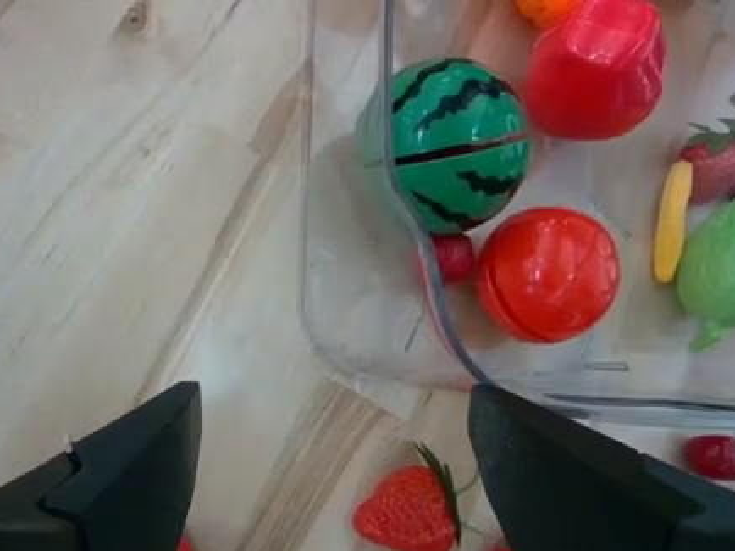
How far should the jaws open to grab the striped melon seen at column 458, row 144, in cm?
roughly 4.7 cm

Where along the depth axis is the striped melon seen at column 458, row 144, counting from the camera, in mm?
roughly 182 mm

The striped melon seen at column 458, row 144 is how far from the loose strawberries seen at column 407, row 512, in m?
roughly 0.129 m

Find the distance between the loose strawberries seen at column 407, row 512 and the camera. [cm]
roughly 19.5 cm

